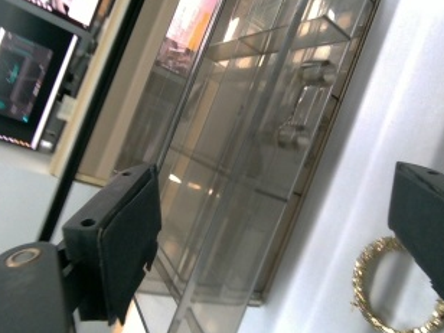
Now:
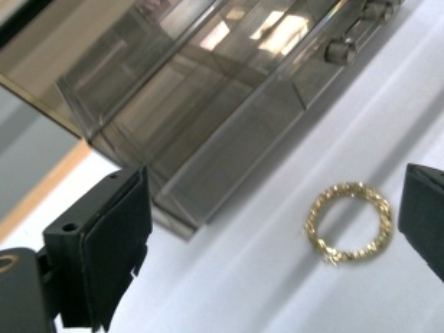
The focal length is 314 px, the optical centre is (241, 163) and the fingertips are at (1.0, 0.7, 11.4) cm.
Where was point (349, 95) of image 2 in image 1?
[360, 122]
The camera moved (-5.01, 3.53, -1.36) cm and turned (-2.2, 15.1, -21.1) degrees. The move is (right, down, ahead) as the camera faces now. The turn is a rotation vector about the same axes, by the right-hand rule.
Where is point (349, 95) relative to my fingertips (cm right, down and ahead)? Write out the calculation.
In image 1: (360, 122)
Lens distortion: small
With the camera's turn undone = (360, 122) rotated by (2.2, -15.1, 21.1) degrees = (282, 141)
Parallax in x = 282 - 349 = -67 px
Pixels from centre = 282 - 241 = 41 px
Depth = (focal length * move right - pixels from centre * move ahead) / parallax = (314 * (-5.01) - 41 * (-1.36)) / (-67) = (-1573.14 - (-55.76)) / (-67) = -1517.38 / (-67) = 22.6 cm
Right of the camera = (x - centre x) * depth / focal length = (349 - 241) * 22.6 / 314 = 7.8 cm
Down from the camera = (y - centre y) * depth / focal length = (95 - 163) * 22.6 / 314 = -4.9 cm
From the fingertips = (right, down, depth) - fingertips = (7.8, -4.9, 22.6) - (1.0, 0.7, 11.4) = (6.8, -5.6, 11.2) cm
Between the fingers? no
